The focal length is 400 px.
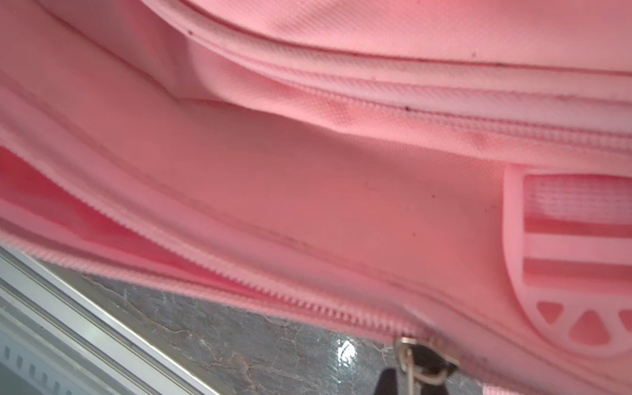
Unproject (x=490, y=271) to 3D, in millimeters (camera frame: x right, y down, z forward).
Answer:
(41, 16, 88)

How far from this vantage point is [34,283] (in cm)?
32.2

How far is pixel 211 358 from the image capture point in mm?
283

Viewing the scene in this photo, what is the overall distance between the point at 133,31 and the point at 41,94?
0.027m

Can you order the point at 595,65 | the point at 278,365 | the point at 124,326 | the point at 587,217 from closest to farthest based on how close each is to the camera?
the point at 595,65 → the point at 587,217 → the point at 278,365 → the point at 124,326

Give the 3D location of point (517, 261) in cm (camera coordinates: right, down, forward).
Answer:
(4.6, 1.4, 8.5)

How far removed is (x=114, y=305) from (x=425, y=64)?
0.922 feet

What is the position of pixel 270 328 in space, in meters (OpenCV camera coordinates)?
(-0.022, 0.069, 0.248)

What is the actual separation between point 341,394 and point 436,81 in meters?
0.216

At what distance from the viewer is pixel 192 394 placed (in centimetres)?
30.5

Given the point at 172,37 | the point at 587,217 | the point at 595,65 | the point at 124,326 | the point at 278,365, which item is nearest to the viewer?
the point at 595,65

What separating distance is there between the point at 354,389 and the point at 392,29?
0.215m

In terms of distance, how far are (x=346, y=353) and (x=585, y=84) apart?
20.0 centimetres

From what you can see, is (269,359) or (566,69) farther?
(269,359)

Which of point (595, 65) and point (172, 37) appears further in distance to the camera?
point (172, 37)

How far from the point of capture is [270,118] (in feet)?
0.389

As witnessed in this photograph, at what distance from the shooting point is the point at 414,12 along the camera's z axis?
0.070 meters

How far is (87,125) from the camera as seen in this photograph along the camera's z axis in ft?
0.374

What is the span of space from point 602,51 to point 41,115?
12.5cm

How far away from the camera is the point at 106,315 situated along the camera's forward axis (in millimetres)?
306

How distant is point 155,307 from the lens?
284mm

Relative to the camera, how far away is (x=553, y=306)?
8.1 centimetres

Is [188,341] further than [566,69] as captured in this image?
Yes
